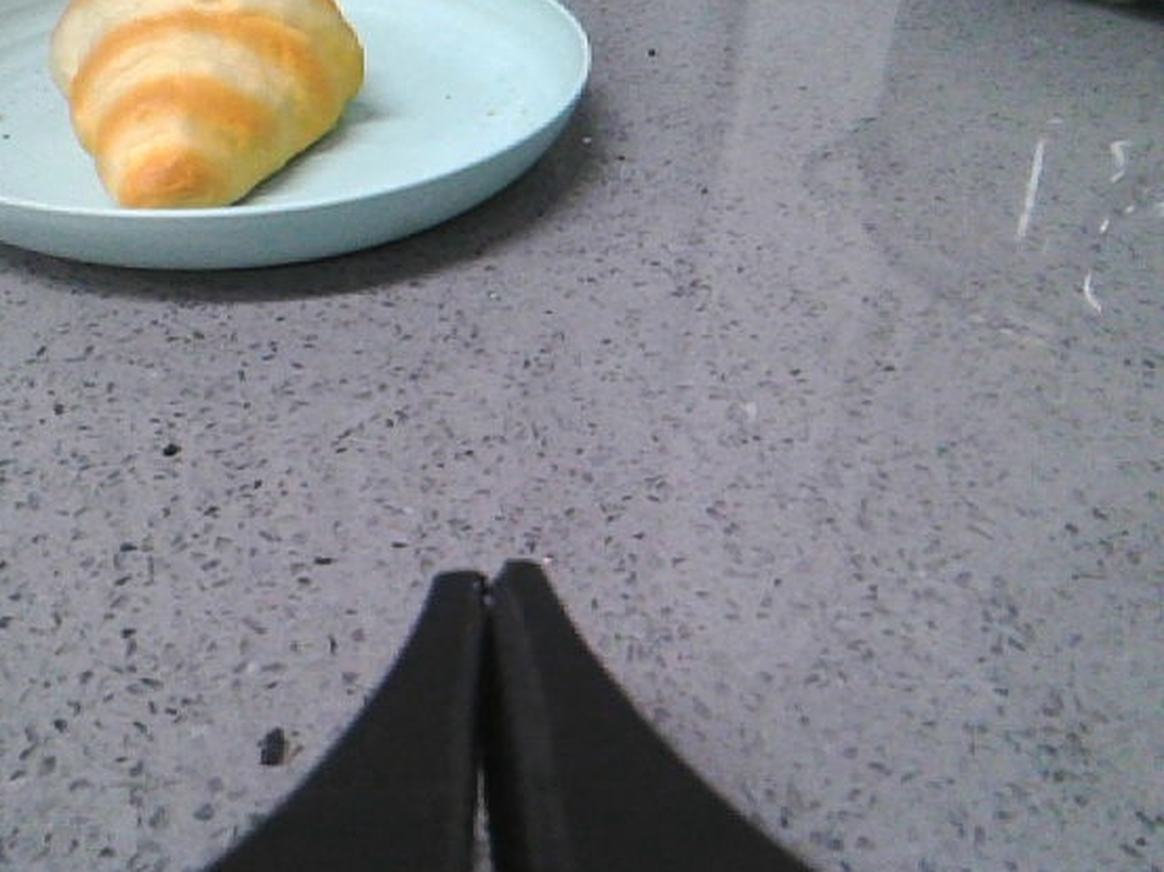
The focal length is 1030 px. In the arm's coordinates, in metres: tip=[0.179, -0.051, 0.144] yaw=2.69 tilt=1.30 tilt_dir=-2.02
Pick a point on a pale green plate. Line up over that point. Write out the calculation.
Pale green plate: at (449, 133)
Going straight down, the gripper lands at: (510, 831)
Gap right in the picture ≈ -0.011 m
Gap up in the picture ≈ 0.209 m
Picture right, in the arm's axes = (cos(yaw), sin(yaw)) = (cos(2.69), sin(2.69)) = (-0.900, 0.436)
Picture up, in the arm's axes = (-sin(yaw), cos(yaw)) = (-0.436, -0.900)
Move = gap right * picture right + gap up * picture up = -0.011 * (-0.900, 0.436) + 0.209 * (-0.436, -0.900) = (-0.081, -0.193) m
Target = tip + move = (0.179, -0.051) + (-0.081, -0.193) = (0.098, -0.244) m
Length of the move = sqrt((-0.081)^2 + (-0.193)^2) = 0.209 m
Lined up to begin with (within 0.02 m)? 0.209 >= 0.02, so no
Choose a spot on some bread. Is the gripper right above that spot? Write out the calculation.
Bread: at (203, 68)
Going straight down, the gripper lands at: (510, 831)
Gap right in the picture ≈ -0.070 m
Gap up in the picture ≈ 0.175 m
Picture right, in the arm's axes = (cos(yaw), sin(yaw)) = (cos(2.69), sin(2.69)) = (-0.900, 0.436)
Picture up, in the arm's axes = (-sin(yaw), cos(yaw)) = (-0.436, -0.900)
Move = gap right * picture right + gap up * picture up = -0.070 * (-0.900, 0.436) + 0.175 * (-0.436, -0.900) = (-0.013, -0.188) m
Target = tip + move = (0.179, -0.051) + (-0.013, -0.188) = (0.166, -0.239) m
Length of the move = sqrt((-0.013)^2 + (-0.188)^2) = 0.188 m
Lined up (within 0.02 m)? 0.188 >= 0.02, so no
